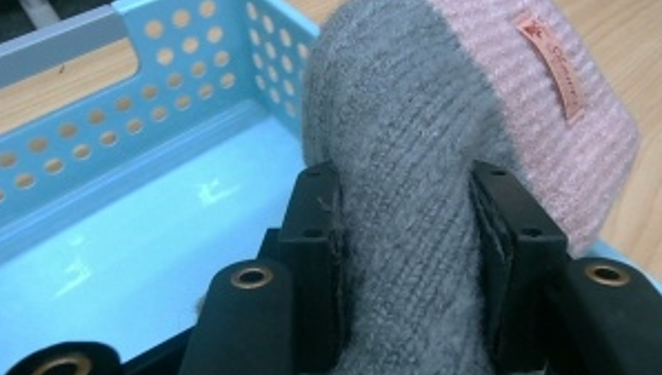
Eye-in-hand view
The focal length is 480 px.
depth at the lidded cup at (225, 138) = not in this picture
depth of the blue basket at (67, 134) = 25.2cm
sensor-to-pixel (294, 27) distance = 23.5cm
